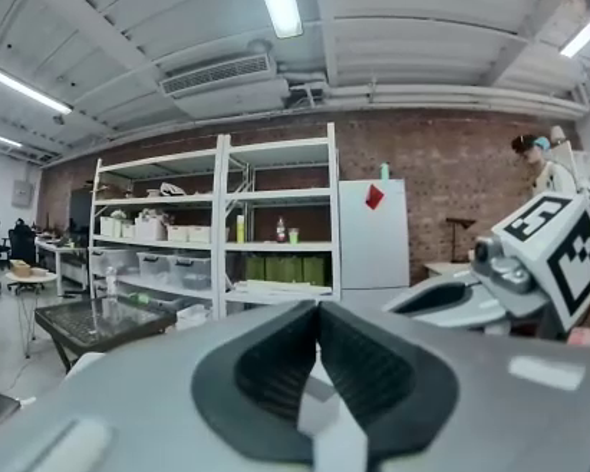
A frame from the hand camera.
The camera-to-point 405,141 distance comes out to 214 centimeters.
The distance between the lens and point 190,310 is 203 centimeters.
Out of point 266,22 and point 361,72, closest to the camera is point 266,22.
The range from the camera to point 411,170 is 215 centimeters.
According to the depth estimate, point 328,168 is 231 centimeters from the camera.
